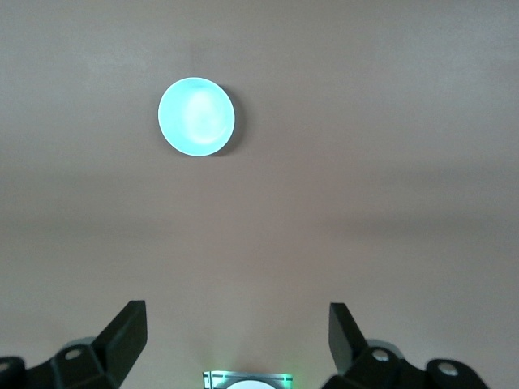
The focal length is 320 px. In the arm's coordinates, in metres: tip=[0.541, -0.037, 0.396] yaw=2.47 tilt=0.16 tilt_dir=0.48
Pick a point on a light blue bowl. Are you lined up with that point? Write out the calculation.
Light blue bowl: pixel (195, 107)
Where the gripper would land: (268, 169)
Offset right in the picture ≈ -0.120 m
Offset up in the picture ≈ 0.106 m
Picture right, in the arm's axes = (cos(yaw), sin(yaw)) = (cos(2.47), sin(2.47)) = (-0.783, 0.622)
Picture up, in the arm's axes = (-sin(yaw), cos(yaw)) = (-0.622, -0.783)
Move = offset right × picture right + offset up × picture up = -0.120 × (-0.783, 0.622) + 0.106 × (-0.622, -0.783) = (0.028, -0.158) m
Target = tip + move = (0.541, -0.037) + (0.028, -0.158) = (0.569, -0.195) m
Length of the move = √(0.028² + (-0.158)²) = 0.160 m
Lined up (within 0.02 m)? 0.160 ≥ 0.02, so no
